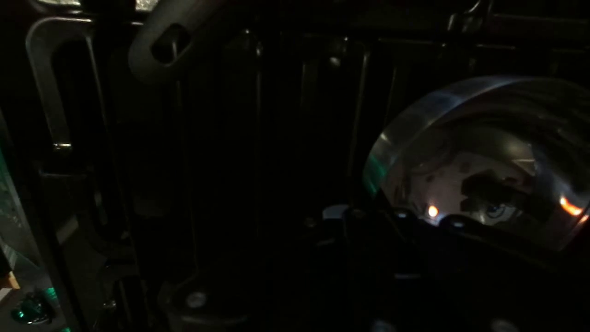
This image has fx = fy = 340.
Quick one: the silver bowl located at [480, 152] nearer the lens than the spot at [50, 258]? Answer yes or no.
Yes.
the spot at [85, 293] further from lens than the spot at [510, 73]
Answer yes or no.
Yes.
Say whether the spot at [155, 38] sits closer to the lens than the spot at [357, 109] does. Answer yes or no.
Yes.
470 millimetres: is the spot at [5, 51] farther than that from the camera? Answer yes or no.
No.
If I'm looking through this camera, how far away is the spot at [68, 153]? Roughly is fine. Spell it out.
Two hundred sixty-eight millimetres.
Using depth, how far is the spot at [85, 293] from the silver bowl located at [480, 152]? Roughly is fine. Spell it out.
Four hundred six millimetres.
